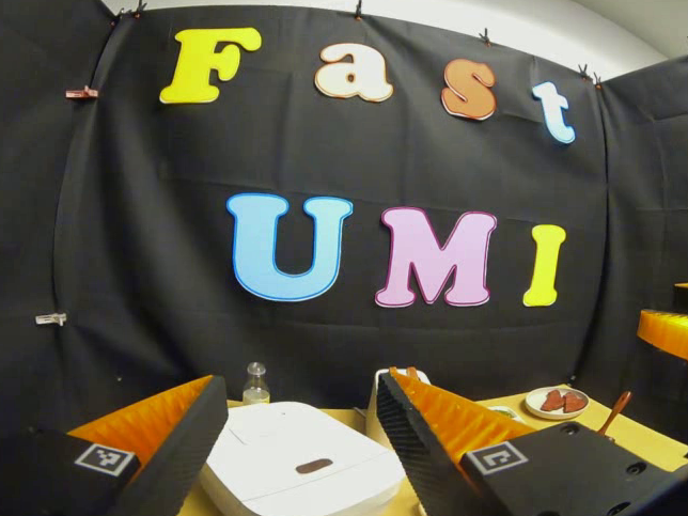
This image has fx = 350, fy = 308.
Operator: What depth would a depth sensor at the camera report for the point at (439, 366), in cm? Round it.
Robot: about 93 centimeters
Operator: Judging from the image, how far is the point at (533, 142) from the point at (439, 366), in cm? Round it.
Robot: about 83 centimeters
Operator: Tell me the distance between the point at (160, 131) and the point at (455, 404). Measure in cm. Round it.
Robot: about 100 centimeters
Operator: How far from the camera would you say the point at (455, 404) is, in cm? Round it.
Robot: about 12 centimeters
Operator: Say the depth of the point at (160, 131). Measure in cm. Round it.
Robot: about 80 centimeters
